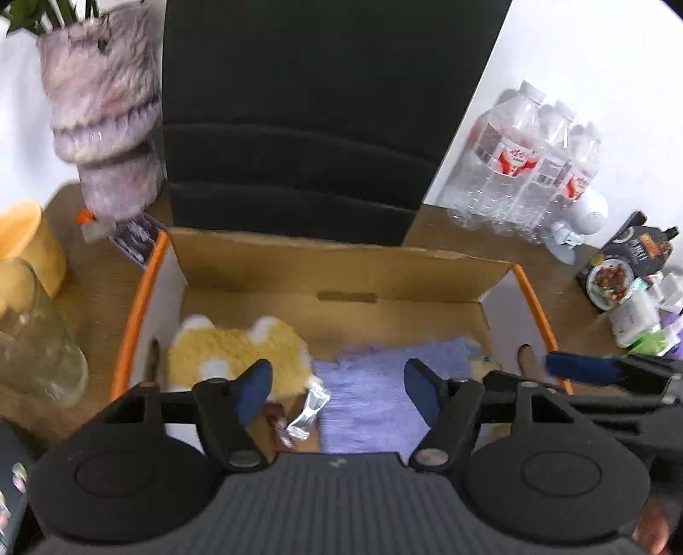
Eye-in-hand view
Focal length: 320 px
[request] Given point x=157, y=372 and the open cardboard box @ x=342, y=273, return the one farther from the camera.
[reply] open cardboard box @ x=342, y=273
[request] Given the black paper bag @ x=307, y=111 and the yellow plush toy @ x=239, y=350, return the one farther from the camera.
[reply] black paper bag
[request] Given the silver-wrapped candy @ x=310, y=410 and point x=535, y=403, return the one farther from the camera.
[reply] silver-wrapped candy @ x=310, y=410
[request] Given point x=428, y=296 and point x=253, y=273, return the one farther from the camera.
[reply] point x=428, y=296
[request] Given point x=363, y=118 and point x=556, y=86, return the one farther from the camera.
[reply] point x=556, y=86
[request] Given the purple cloth @ x=384, y=384 and point x=315, y=217, return the one farther from the camera.
[reply] point x=315, y=217
